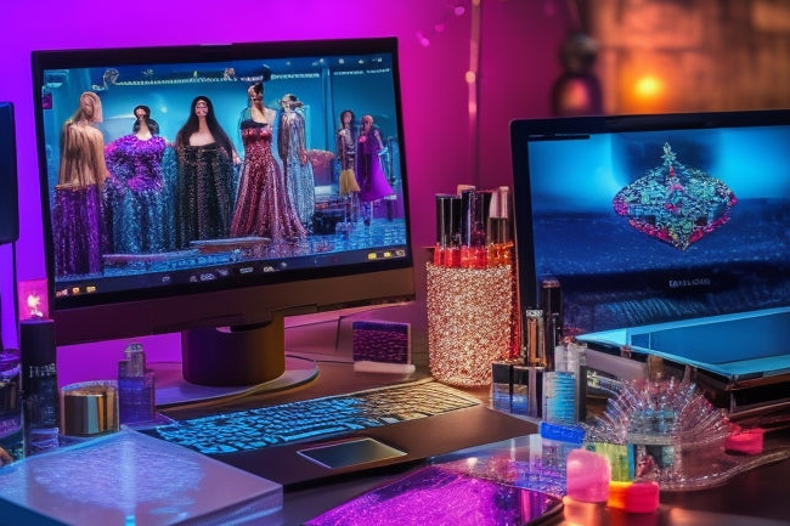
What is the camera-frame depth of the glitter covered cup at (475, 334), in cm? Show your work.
Edges: (471, 268), (471, 389)
Physical size parallel to the image plane: about 16.8 cm
Apparent size = 389 - 268 = 121 px
Focal length: about 1270 px
Depth = focal length * physical size / apparent size = 1270 * 16.8 / 121 = 176.3 cm
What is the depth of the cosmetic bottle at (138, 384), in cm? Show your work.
Edges: (134, 343), (137, 425)
Physical size parallel to the image plane: about 10.3 cm
Apparent size = sqrt((137 - 134)^2 + (425 - 343)^2) = 82 px
Depth = focal length * physical size / apparent size = 1270 * 10.3 / 82 = 159.5 cm
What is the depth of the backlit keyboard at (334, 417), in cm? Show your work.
Edges: (174, 442), (469, 394)
Physical size parallel to the image plane: about 36.2 cm
Apparent size = sqrt((469 - 174)^2 + (442 - 394)^2) = 299 px
Depth = focal length * physical size / apparent size = 1270 * 36.2 / 299 = 153.8 cm
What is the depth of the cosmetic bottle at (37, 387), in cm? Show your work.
Edges: (36, 317), (43, 452)
Physical size parallel to the image plane: about 15.7 cm
Apparent size = sqrt((43 - 36)^2 + (452 - 317)^2) = 135 px
Depth = focal length * physical size / apparent size = 1270 * 15.7 / 135 = 147.7 cm
